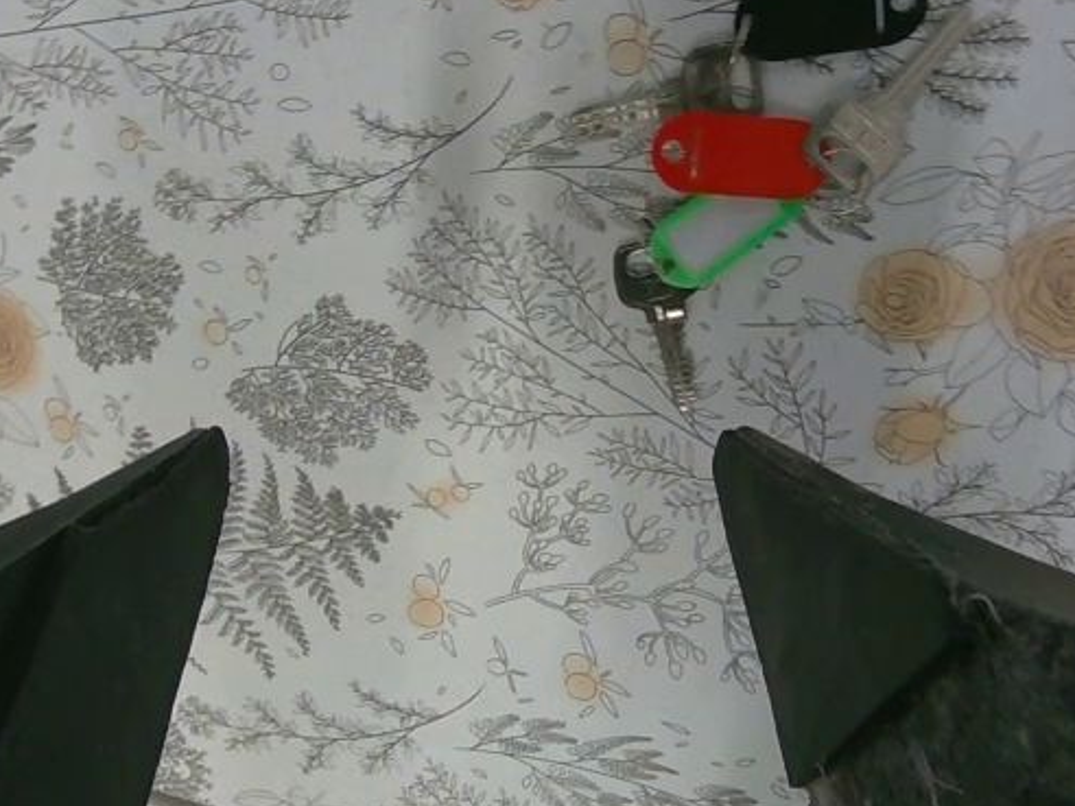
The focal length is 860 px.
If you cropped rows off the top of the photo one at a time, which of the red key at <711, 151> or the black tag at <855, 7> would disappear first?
the black tag
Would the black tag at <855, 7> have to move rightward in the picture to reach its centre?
no
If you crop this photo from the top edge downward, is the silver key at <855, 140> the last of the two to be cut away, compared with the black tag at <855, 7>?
yes
